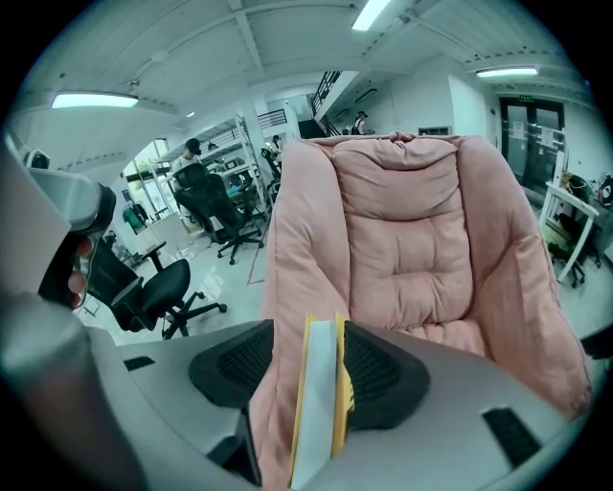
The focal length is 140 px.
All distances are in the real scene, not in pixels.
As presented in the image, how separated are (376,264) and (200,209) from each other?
142.1cm

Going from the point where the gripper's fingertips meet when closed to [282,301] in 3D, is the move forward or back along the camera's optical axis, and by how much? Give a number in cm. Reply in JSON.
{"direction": "forward", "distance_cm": 10.5}

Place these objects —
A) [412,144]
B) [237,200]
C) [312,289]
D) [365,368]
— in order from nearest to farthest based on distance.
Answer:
[365,368] → [312,289] → [412,144] → [237,200]

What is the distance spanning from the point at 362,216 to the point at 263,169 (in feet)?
8.730

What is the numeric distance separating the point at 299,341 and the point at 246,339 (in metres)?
0.146

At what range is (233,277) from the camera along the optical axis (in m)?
1.332

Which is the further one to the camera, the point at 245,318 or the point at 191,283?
the point at 191,283

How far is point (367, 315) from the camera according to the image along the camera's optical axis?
12.35 inches

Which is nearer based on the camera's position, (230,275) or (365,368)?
(365,368)

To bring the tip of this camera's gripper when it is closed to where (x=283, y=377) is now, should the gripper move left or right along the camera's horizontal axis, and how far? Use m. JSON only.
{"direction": "left", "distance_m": 0.022}

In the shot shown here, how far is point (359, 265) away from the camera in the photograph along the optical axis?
32.8cm

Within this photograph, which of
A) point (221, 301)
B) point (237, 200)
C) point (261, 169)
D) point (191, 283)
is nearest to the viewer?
point (221, 301)

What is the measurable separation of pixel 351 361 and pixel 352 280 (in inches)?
10.29

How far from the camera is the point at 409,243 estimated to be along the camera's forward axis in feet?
1.040

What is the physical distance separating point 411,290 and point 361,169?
0.324m

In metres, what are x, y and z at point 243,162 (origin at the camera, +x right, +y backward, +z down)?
(-1.097, -2.199, -1.547)

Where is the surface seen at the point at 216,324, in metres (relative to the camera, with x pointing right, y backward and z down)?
(-0.665, -0.907, 0.555)

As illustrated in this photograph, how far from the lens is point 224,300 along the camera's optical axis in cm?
110.1

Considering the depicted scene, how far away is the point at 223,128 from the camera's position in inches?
72.03

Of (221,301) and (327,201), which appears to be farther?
(221,301)

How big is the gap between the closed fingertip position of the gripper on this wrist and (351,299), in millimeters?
261

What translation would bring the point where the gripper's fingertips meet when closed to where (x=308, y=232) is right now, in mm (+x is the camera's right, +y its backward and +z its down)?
(12, -159, -86)

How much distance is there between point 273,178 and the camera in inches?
98.30

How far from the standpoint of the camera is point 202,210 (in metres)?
1.115

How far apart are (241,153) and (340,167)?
270.0 cm

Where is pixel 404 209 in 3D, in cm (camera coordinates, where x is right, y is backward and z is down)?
(24.5, -31.1, -10.1)

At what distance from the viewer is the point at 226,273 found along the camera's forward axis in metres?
1.404
